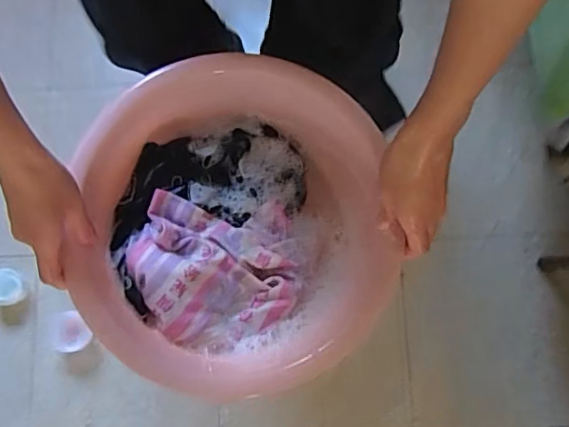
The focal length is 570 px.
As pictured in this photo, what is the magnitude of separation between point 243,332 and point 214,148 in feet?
0.638

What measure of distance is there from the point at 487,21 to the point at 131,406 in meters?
0.770

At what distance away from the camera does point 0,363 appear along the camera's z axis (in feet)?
2.957

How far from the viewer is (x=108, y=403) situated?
88.9cm

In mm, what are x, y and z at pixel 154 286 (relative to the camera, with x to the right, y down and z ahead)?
(-123, 69, 536)

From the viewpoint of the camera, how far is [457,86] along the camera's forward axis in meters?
0.402

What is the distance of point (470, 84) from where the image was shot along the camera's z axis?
40.1 cm

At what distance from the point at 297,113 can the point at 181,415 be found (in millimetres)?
541

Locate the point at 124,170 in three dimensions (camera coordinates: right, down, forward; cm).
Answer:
(-16.6, -4.4, 58.6)

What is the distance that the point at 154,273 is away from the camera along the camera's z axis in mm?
540

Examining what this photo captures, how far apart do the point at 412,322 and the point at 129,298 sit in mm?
517

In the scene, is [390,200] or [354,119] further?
[354,119]

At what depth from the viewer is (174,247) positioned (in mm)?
561

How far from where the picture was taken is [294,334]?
56.5 cm

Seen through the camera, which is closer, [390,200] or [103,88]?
[390,200]

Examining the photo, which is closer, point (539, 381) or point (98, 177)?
point (98, 177)

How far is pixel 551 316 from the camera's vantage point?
0.878 m

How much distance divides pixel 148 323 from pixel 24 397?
1.542 feet

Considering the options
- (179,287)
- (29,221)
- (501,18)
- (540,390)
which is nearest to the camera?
(501,18)

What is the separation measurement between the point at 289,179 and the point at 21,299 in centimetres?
54.8

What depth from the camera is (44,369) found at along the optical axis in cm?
90.0

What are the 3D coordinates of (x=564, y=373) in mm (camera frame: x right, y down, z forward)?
(427, 244, 863)

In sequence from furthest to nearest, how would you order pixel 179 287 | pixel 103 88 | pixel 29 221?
pixel 103 88 → pixel 179 287 → pixel 29 221
